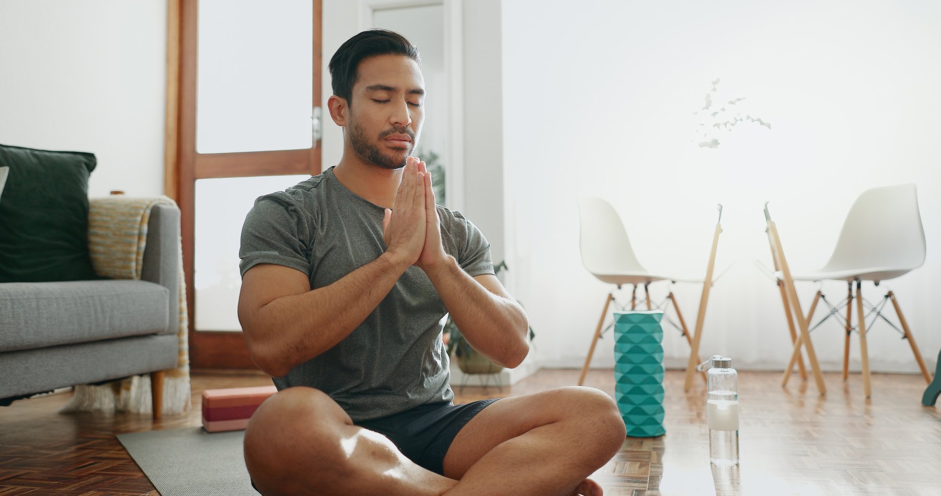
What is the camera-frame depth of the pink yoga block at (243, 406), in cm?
256.4
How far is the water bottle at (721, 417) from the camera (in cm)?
203.9
